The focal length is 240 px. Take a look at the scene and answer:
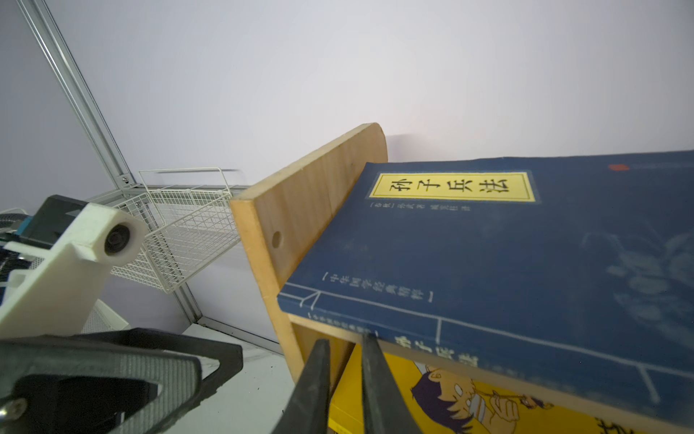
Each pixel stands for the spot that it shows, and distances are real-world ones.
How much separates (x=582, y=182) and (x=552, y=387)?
0.113 m

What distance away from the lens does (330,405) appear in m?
0.164

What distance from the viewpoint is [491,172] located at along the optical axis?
159 mm

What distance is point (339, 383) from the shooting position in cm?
17.4

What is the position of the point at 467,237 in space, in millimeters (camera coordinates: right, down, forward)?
(62, 13, 121)

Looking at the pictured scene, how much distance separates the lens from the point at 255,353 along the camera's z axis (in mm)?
605

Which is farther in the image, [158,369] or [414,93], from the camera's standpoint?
[414,93]

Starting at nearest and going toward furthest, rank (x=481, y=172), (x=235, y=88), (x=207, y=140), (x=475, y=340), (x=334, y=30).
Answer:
(x=475, y=340), (x=481, y=172), (x=334, y=30), (x=235, y=88), (x=207, y=140)

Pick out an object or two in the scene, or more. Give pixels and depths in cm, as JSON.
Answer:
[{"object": "yellow book", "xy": [432, 409], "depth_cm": 15.4}]

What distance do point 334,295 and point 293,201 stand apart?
4.9cm

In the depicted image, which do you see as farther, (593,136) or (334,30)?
(334,30)

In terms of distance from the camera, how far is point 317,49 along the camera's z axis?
0.936 feet

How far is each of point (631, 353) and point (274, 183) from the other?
136mm

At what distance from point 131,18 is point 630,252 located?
61.5 centimetres

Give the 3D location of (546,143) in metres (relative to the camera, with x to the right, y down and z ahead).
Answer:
(0.197, -0.060, 0.235)

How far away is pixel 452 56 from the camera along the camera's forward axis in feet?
0.776

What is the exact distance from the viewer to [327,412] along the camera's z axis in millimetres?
79

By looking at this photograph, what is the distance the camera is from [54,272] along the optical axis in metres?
0.130
